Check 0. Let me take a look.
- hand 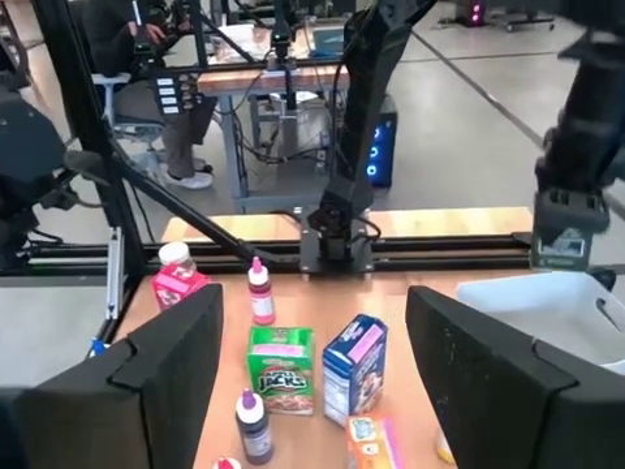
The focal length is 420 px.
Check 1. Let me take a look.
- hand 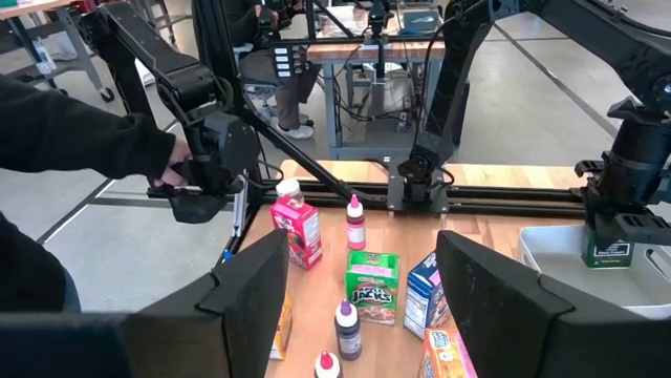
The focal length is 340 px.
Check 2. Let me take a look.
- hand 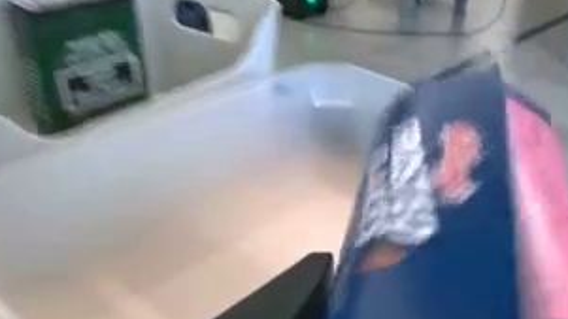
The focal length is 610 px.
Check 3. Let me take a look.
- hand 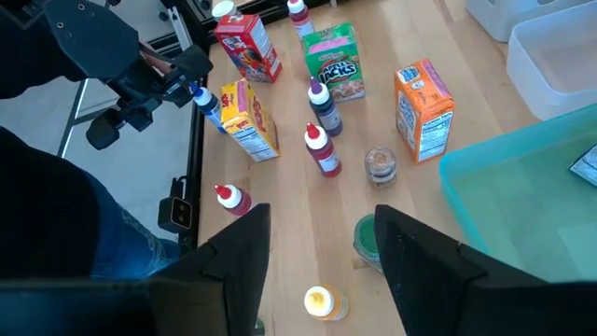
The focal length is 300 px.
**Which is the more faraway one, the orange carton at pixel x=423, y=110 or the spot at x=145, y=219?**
spot at x=145, y=219

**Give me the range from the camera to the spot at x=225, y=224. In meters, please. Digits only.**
0.480

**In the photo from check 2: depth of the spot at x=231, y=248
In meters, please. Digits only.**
0.287

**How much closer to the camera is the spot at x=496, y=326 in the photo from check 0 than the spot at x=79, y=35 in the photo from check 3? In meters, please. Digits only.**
0.203

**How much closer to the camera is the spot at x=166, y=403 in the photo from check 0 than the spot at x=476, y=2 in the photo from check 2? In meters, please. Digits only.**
3.640

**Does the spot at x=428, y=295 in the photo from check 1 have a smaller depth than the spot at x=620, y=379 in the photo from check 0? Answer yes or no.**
no

